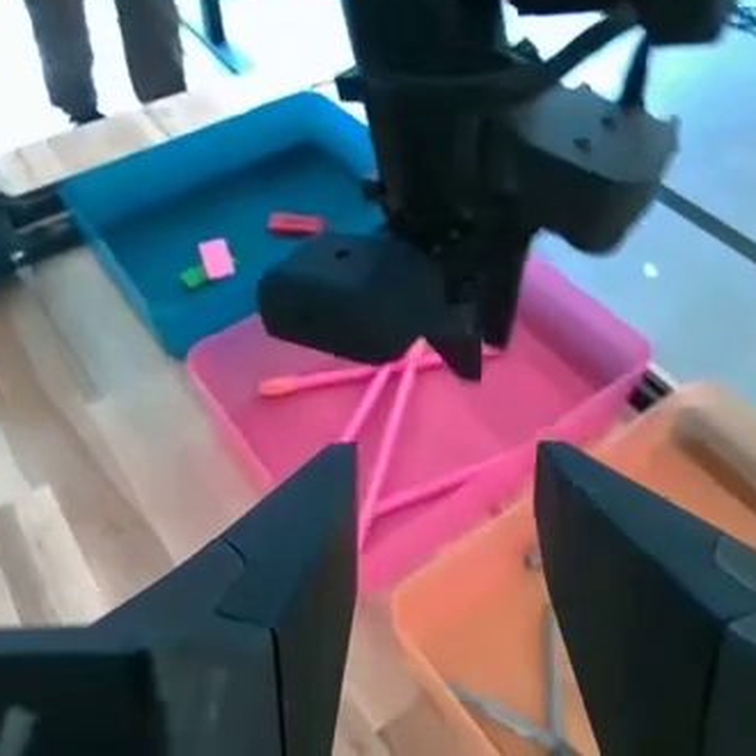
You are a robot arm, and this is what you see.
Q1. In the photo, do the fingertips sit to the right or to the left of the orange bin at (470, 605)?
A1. left

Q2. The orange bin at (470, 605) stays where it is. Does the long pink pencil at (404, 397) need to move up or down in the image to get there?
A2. down

